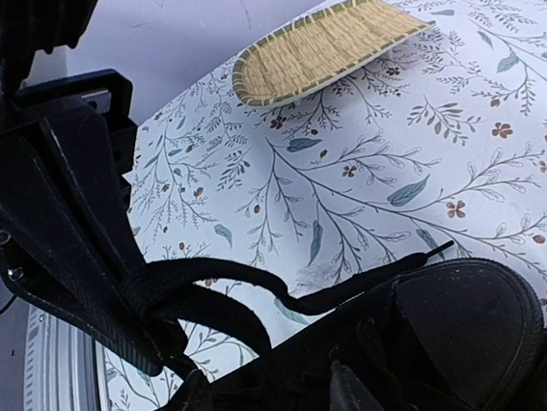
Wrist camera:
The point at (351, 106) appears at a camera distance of 0.286 metres.
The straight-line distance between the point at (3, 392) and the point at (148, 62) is 0.570 metres.
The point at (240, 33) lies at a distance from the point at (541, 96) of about 0.486 metres.
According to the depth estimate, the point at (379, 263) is 0.193 metres from the camera.
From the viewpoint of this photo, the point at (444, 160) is 0.210 metres away.
